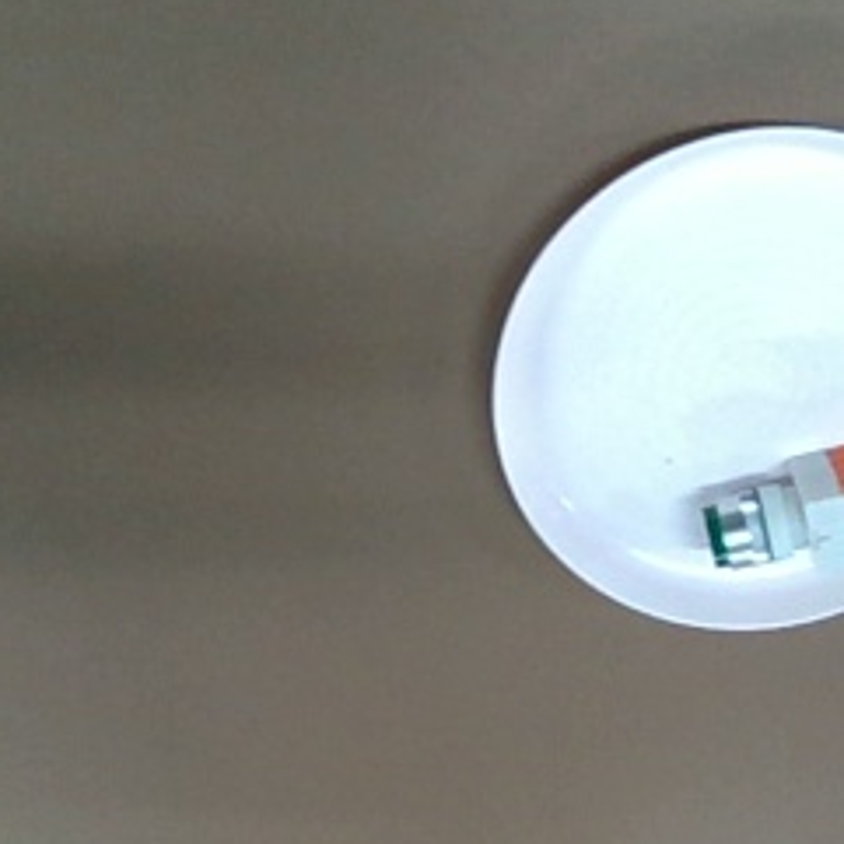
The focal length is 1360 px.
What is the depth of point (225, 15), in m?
0.42
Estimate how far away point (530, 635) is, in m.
0.54
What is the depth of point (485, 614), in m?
0.53
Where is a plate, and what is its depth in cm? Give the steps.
Position in the image: (775, 295)
Opposite edges: (763, 127), (763, 628)
Size in the image = 628 - 127 = 501 px
Physical size: about 18.2 cm
Distance = focal length * physical size / size in the image = 1360 * 18.2 / 501 = 49.4 cm
